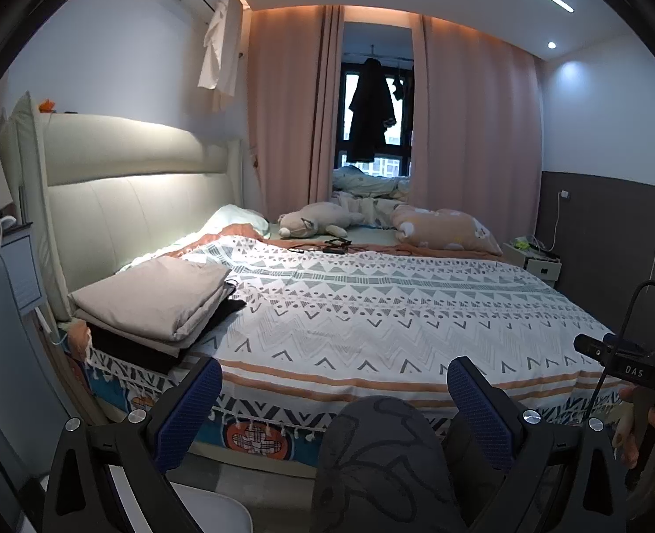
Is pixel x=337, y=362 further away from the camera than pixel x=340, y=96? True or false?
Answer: False
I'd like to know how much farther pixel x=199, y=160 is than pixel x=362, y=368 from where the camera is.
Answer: Approx. 3.3 ft
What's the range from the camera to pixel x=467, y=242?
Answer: Approx. 4.7 ft
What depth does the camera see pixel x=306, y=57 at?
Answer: Approx. 5.4 ft
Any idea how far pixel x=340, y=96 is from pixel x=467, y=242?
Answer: Approx. 6.5 ft
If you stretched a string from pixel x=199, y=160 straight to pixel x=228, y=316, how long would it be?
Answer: Approx. 4.2 ft
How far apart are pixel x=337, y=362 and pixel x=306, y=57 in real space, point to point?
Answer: Approx. 7.1 ft
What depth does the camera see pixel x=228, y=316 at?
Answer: Approx. 2.0 ft
